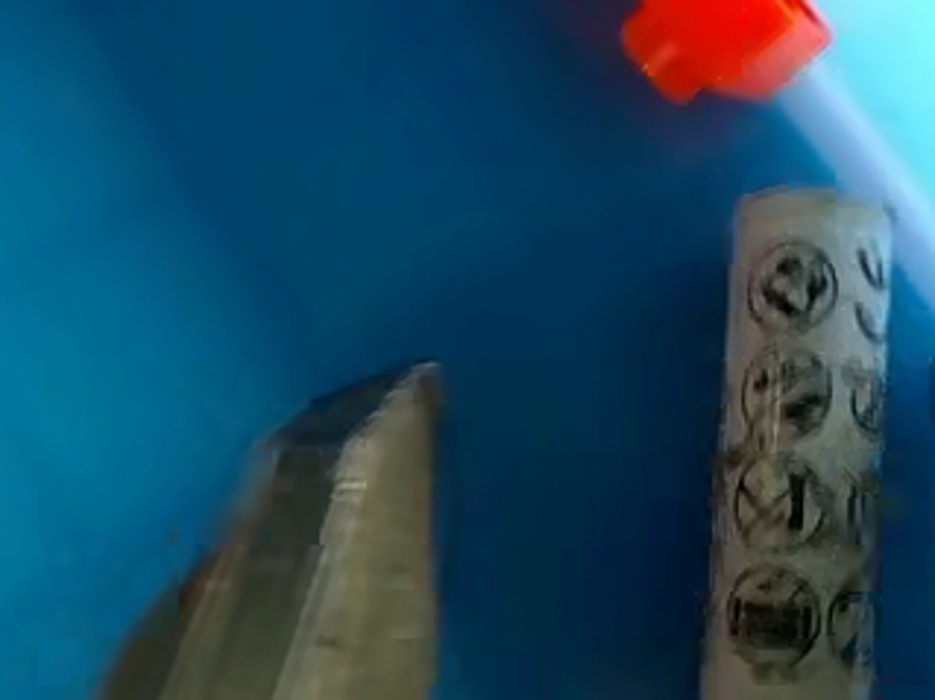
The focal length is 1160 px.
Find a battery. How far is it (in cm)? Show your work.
Pixel: (810, 267)
Opposite edges: (716, 484), (877, 491)
Span in the image = sqrt((877 - 716)^2 + (491 - 484)^2) = 161 px
Actual span ≈ 1.3 cm
Depth = focal length * actual span / span in the image = 1160 * 1.3 / 161 = 9.4 cm
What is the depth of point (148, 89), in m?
0.115
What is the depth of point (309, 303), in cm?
10.9
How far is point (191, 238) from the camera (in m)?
0.111
